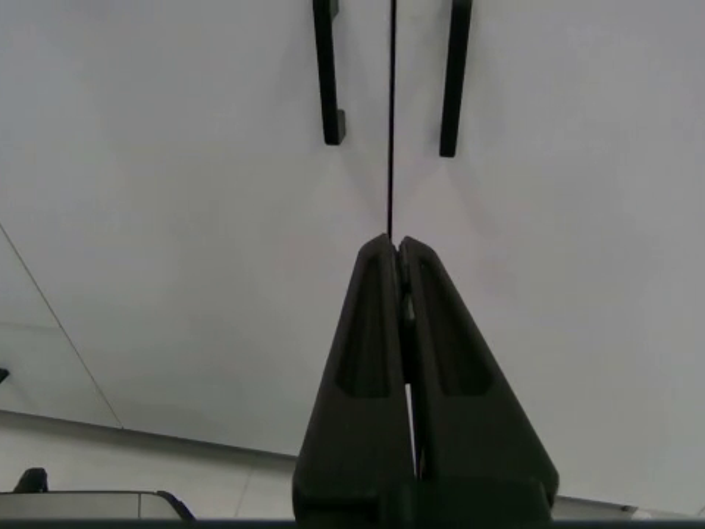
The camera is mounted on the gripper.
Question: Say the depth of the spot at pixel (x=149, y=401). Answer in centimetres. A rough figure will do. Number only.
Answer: 62

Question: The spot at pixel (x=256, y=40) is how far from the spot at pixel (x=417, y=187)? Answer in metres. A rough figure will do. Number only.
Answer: 0.14

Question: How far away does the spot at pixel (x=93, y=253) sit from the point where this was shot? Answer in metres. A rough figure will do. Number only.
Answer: 0.46

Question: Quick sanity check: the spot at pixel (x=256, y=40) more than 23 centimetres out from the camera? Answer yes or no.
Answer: Yes.

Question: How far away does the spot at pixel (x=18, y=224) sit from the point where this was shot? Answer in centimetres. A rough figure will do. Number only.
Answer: 45

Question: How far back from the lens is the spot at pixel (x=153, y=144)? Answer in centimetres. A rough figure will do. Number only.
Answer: 37

